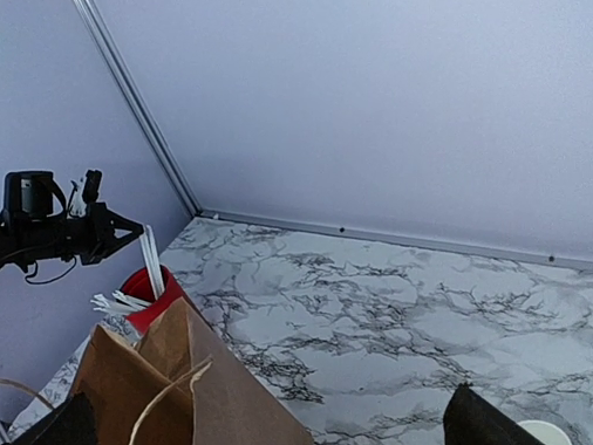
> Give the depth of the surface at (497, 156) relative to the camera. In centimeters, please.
about 54.4 centimeters
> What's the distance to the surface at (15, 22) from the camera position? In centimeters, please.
about 61.8 centimeters
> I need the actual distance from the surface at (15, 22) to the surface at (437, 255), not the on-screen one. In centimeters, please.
about 94.2 centimeters
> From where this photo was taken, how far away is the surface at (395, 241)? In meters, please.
about 0.730 meters
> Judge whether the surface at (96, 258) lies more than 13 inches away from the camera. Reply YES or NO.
YES
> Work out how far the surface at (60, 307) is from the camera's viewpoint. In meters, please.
about 0.780 meters
